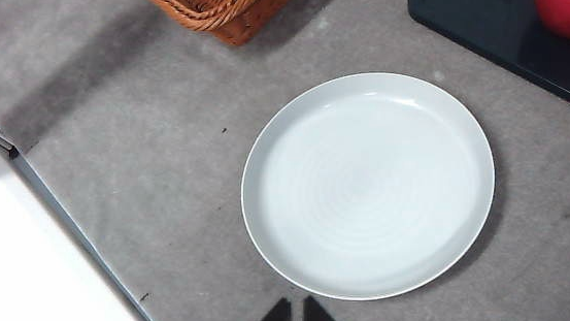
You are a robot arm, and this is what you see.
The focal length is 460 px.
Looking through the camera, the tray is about 391 mm away.
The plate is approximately 185 mm in width.
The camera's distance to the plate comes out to 356 mm.
